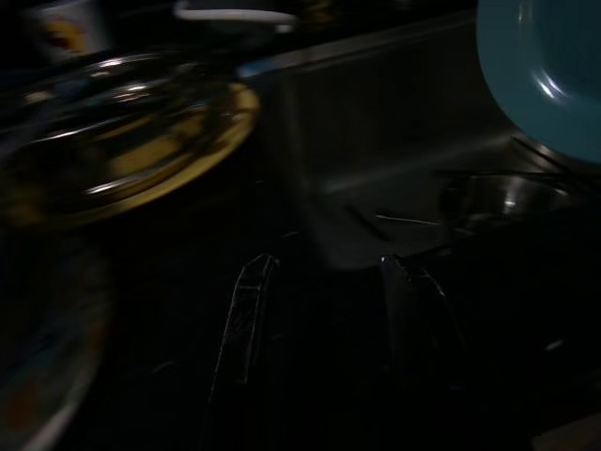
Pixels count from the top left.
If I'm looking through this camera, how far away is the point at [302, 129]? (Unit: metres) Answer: 0.467 m or so.
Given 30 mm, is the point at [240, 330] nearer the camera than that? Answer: No.
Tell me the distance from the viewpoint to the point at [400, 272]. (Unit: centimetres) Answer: Approximately 9.3 cm.
